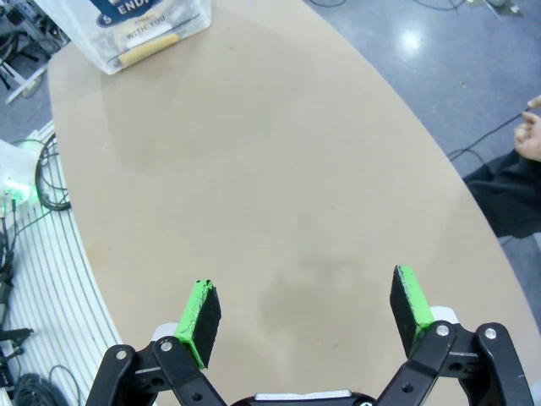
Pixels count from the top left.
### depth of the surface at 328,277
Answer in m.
roughly 0.419 meters

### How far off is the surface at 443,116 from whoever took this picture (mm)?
roughly 1332 millimeters

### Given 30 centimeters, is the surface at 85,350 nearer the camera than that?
no

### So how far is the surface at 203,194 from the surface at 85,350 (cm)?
roughly 41.8 centimeters

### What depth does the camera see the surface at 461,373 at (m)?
roughly 0.078 meters

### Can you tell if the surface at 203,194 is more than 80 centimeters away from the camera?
no

